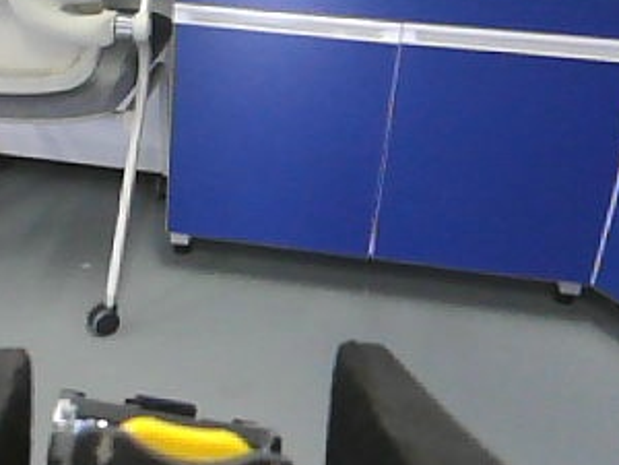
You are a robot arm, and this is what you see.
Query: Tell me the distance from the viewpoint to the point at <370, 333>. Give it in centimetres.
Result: approximately 191.3 centimetres
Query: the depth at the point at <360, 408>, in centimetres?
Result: approximately 10.7 centimetres
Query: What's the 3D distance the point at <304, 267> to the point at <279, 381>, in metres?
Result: approximately 0.379 metres
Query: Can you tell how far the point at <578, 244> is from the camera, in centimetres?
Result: approximately 195.6 centimetres
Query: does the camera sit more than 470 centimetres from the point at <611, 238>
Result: no
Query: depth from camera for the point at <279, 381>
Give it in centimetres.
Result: approximately 176.4 centimetres
